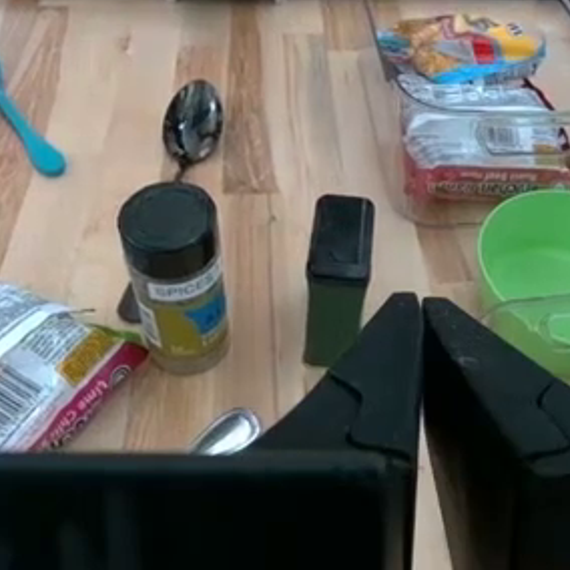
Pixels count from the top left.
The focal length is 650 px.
Compare the depth of the bowl at (x=564, y=245) and the spice jar at (x=167, y=221); which is closer to the camera? Answer in JSON.
Answer:
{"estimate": "spice jar"}
Check whether the width of the spice jar at (x=167, y=221) is under 1 inch. Answer in JSON.
Answer:
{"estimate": false}
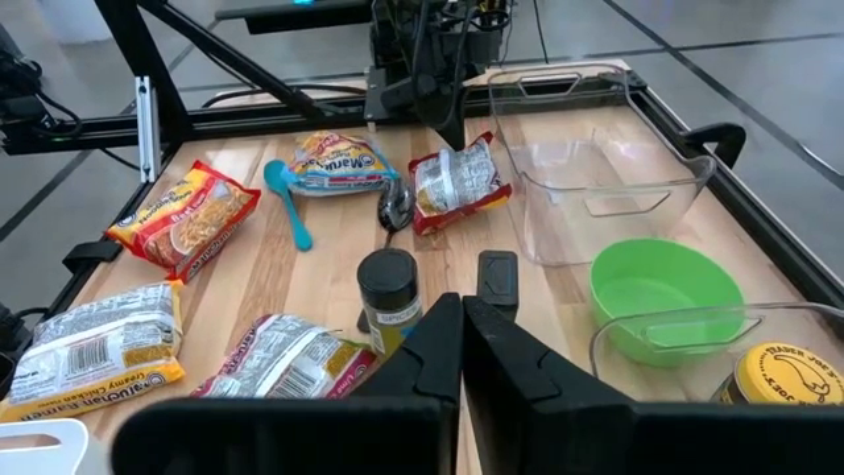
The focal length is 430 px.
Compare the depth of the noodle packet at (x=177, y=231) and the yellow-lidded jar; which is closer to the camera? Answer in JSON.
Answer:
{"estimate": "yellow-lidded jar"}
Check whether the width of the noodle packet at (x=177, y=231) is under 2.1 inches. Answer in JSON.
Answer:
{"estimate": false}
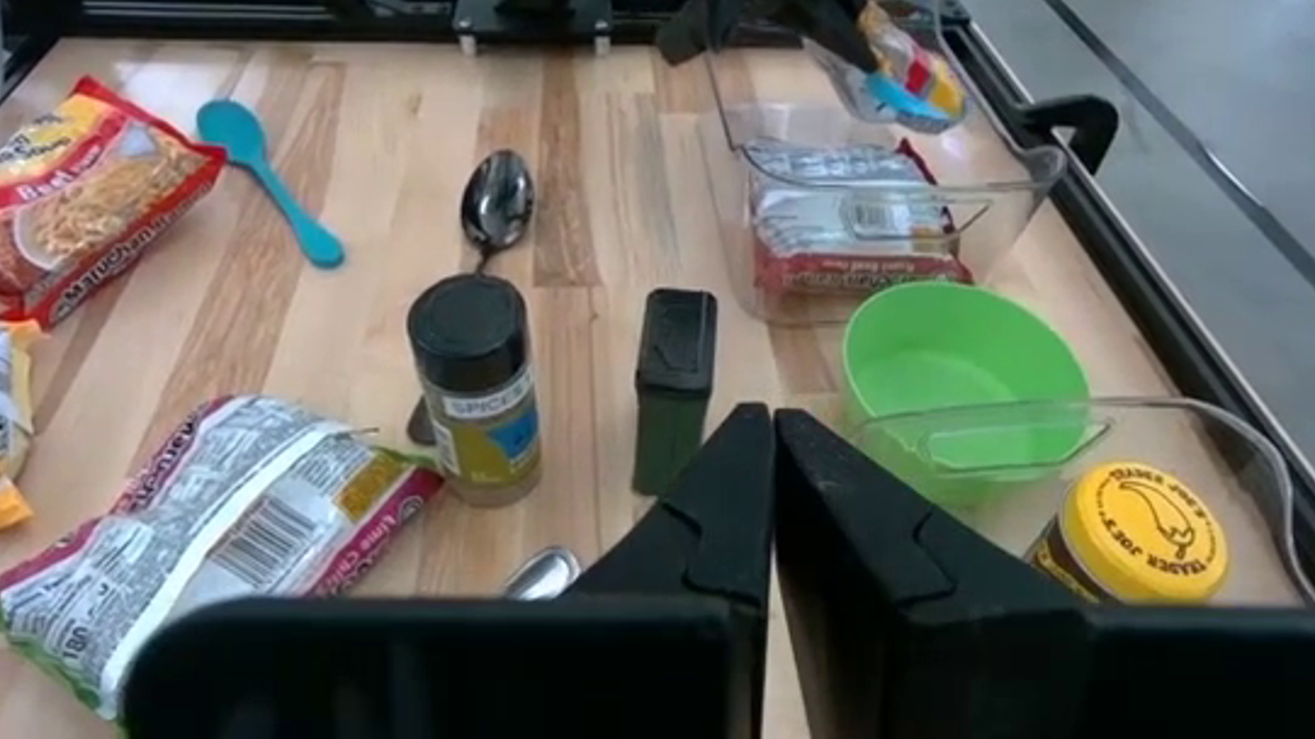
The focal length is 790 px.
Compare the depth of the snack packet at (x=49, y=212) and the spice jar at (x=470, y=341); which is closer to the camera? Answer in JSON.
Answer:
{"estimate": "spice jar"}
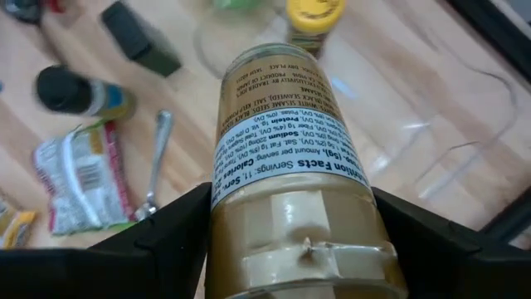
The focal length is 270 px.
Compare the depth of the small jar at (x=72, y=95) and the white label; which is closer to the camera? Answer in JSON.
Answer:
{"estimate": "white label"}
